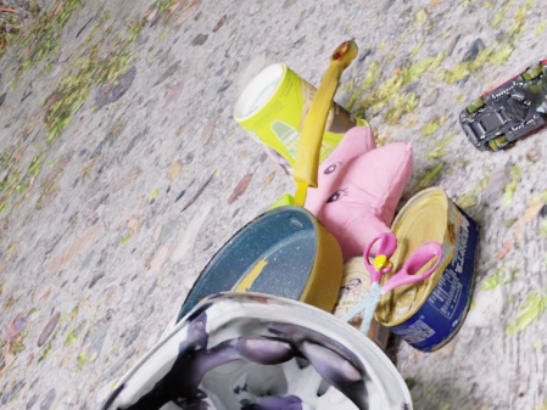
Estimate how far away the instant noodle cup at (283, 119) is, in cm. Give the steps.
Opposite edges: (253, 76), (329, 154)
True size ≈ 12.0 cm
Size in the image = sqrt((329 - 253)^2 + (154 - 76)^2) = 109 px
Focal length ≈ 1120 px
Depth = focal length * true size / size in the image = 1120 * 12.0 / 109 = 123.3 cm
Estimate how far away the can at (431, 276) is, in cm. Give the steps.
Opposite edges: (444, 192), (413, 348)
True size ≈ 13.6 cm
Size in the image = sqrt((444 - 413)^2 + (348 - 192)^2) = 159 px
Depth = focal length * true size / size in the image = 1120 * 13.6 / 159 = 95.8 cm
